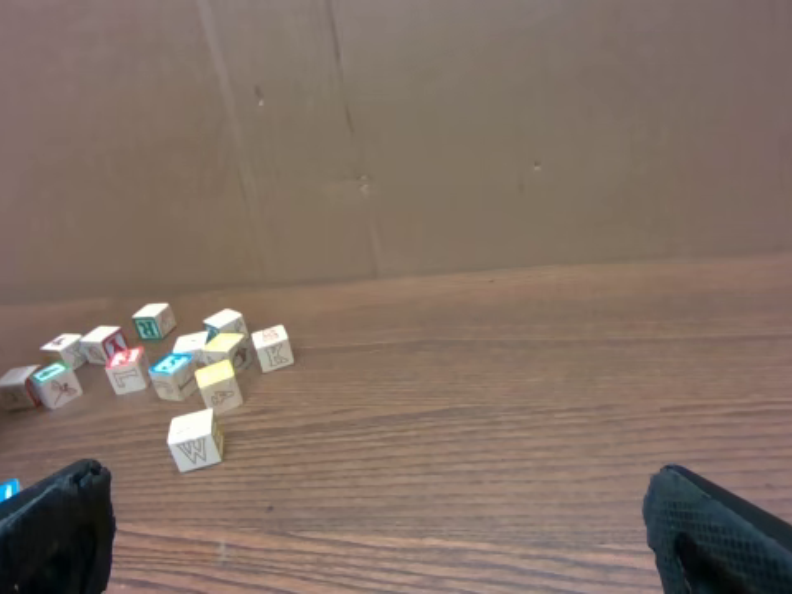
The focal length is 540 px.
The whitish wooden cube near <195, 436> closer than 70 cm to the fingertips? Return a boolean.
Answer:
true
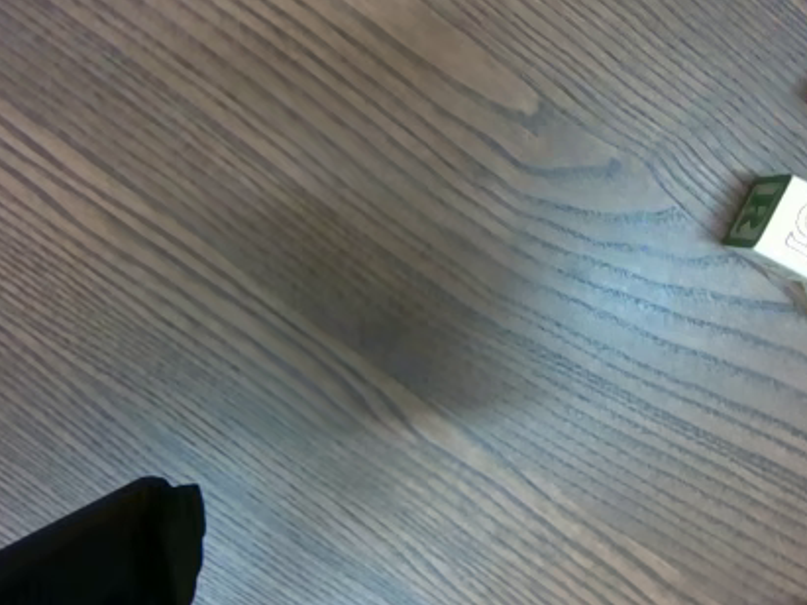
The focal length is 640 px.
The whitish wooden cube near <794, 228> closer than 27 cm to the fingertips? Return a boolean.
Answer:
true
